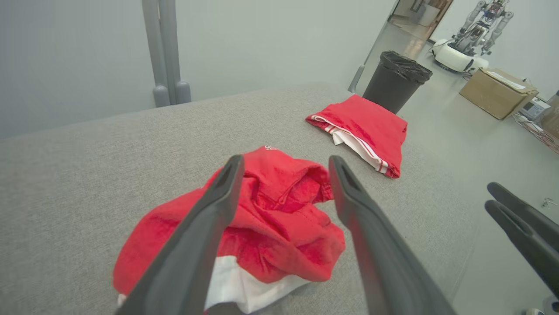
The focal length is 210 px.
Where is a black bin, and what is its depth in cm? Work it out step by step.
Pixel: (395, 78)
Edges: (374, 71), (414, 92)
Size in the image = sqrt((414 - 374)**2 + (92 - 71)**2) = 45 px
True size ~ 24.2 cm
Depth = focal length * true size / size in the image = 210 * 24.2 / 45 = 112.9 cm
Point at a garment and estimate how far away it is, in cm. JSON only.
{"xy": [279, 210], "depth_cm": 17.0}
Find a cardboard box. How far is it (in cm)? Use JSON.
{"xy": [495, 89], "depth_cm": 178.3}
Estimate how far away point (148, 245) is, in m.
0.145
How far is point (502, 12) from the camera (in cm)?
215.6
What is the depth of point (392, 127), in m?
0.442
